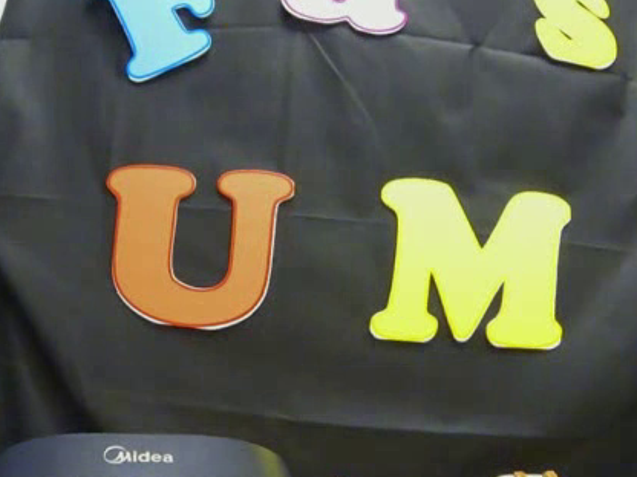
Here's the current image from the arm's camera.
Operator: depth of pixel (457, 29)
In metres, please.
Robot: 0.810 metres
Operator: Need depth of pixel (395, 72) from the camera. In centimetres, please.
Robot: 80.9 centimetres
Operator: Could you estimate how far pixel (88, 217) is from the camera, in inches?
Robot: 30.9 inches
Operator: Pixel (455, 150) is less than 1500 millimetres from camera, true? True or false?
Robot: True
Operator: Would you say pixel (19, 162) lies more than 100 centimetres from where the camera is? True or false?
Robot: False
